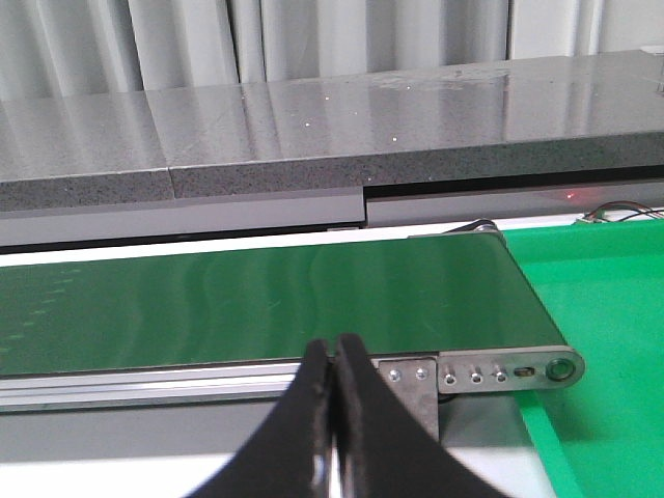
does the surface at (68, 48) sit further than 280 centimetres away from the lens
No.
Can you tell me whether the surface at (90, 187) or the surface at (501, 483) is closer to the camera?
The surface at (501, 483).
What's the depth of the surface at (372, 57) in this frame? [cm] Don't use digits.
One hundred nineteen centimetres.
